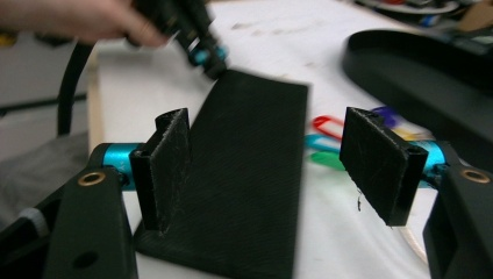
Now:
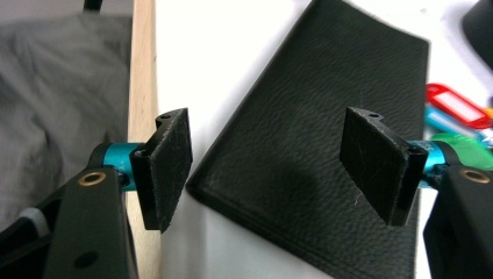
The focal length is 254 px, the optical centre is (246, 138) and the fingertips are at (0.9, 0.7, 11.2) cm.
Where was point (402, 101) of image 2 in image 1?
[287, 139]
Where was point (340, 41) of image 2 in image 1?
[239, 104]
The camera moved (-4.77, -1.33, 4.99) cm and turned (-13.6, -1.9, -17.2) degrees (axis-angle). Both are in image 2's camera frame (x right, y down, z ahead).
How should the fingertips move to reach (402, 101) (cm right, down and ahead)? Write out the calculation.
In image 1: (287, 139)
Lens distortion: small
With the camera's turn undone = (287, 139) rotated by (13.6, 1.9, 17.2) degrees = (304, 92)
Disparity in x = 304 - 402 = -98 px
Pixels from centre = 304 - 246 = 58 px
Depth = (focal length · move right - pixels from centre · move ahead) / disparity = (254 · (-4.77) - 58 · 4.99) / (-98) = (-1211.58 - 289.42) / (-98) = -1501 / (-98) = 15.3 cm
Right of the camera = (x - centre x) · depth / focal length = (402 - 246) · 15.3 / 254 = 9.4 cm
Down from the camera = (y - centre y) · depth / focal length = (101 - 138) · 15.3 / 254 = -2.2 cm
Offset = (right, down, depth) - fingertips = (9.4, -2.2, 15.3) - (0.9, 0.7, 11.2) = (8.5, -2.9, 4.1) cm
Is that point where the fingertips would close? no
